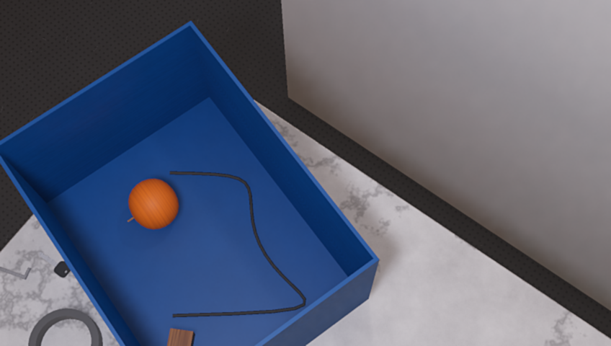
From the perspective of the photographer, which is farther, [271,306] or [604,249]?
[604,249]

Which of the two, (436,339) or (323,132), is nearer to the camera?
(436,339)

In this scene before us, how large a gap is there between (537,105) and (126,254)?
68.0 centimetres

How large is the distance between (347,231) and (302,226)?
21.3 centimetres

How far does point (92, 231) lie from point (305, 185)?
1.155 ft

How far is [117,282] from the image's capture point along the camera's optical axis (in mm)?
1231

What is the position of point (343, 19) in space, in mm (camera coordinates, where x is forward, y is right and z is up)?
(1555, 68, 277)

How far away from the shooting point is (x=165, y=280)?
123.2cm

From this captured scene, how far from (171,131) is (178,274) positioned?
224 mm

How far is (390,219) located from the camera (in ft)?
4.141

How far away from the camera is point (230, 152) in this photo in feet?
4.261

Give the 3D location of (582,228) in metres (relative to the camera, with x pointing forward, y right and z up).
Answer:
(1.633, 0.524, -0.106)

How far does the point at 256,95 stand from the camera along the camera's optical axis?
2.059m

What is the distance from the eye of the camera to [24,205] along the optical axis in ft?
6.461

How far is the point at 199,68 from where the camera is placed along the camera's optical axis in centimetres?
123.9

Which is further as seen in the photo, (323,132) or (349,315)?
(323,132)

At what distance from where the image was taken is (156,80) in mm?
1188

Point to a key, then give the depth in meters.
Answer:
(58, 266), 1.240 meters
